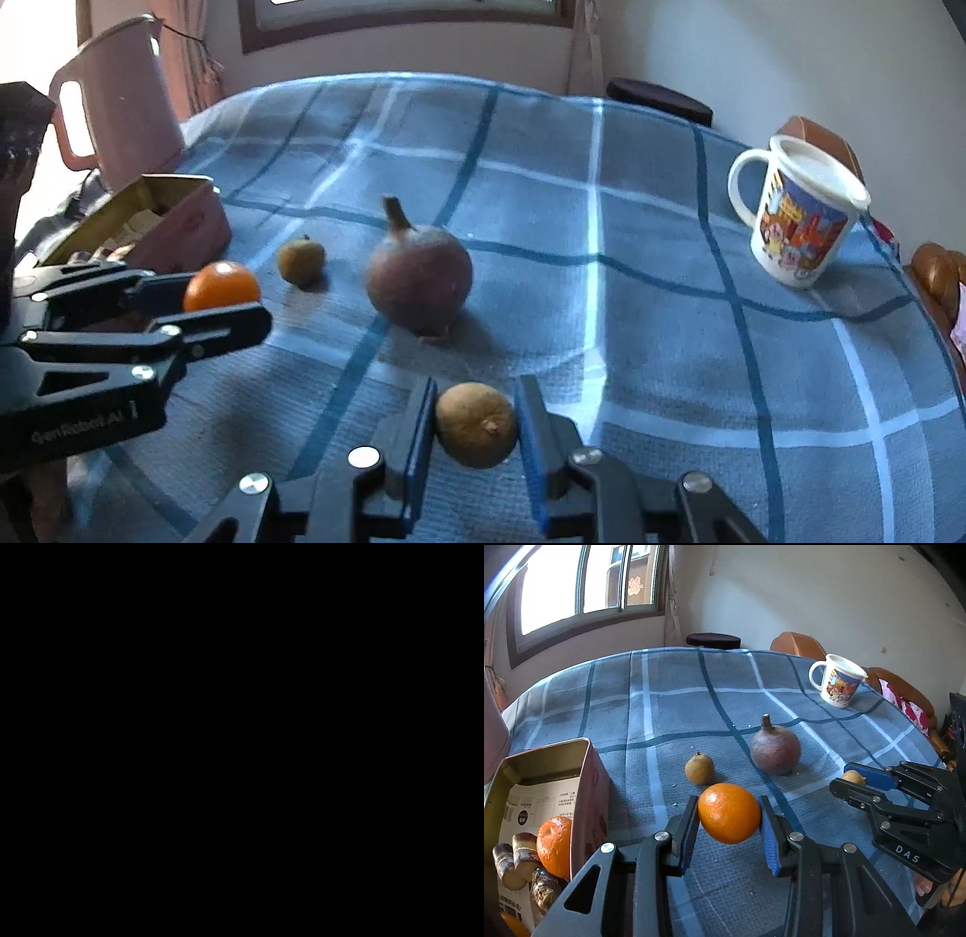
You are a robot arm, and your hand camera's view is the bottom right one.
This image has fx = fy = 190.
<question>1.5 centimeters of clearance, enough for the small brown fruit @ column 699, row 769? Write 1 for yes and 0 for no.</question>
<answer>0</answer>
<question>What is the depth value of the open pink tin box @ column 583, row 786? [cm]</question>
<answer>9.6 centimeters</answer>
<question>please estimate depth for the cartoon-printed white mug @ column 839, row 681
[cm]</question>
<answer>29.9 centimeters</answer>
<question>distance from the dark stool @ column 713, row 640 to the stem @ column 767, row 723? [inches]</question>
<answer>75.2 inches</answer>
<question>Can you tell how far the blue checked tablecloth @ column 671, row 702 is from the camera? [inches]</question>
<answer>9.7 inches</answer>
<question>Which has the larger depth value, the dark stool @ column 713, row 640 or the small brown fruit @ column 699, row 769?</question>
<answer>The dark stool</answer>
